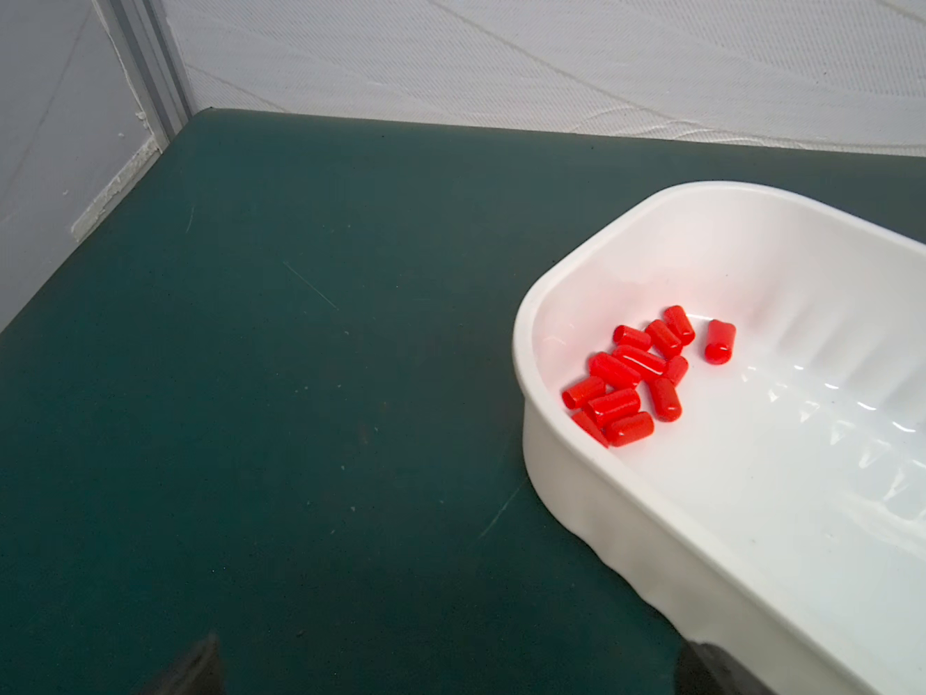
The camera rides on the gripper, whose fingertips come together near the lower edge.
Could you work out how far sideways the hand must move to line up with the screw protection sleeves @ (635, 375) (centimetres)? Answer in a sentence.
For the fingers to line up with the screw protection sleeves @ (635, 375), the hand should shift 8.0 cm right.
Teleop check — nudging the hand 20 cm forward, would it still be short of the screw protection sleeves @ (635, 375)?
no
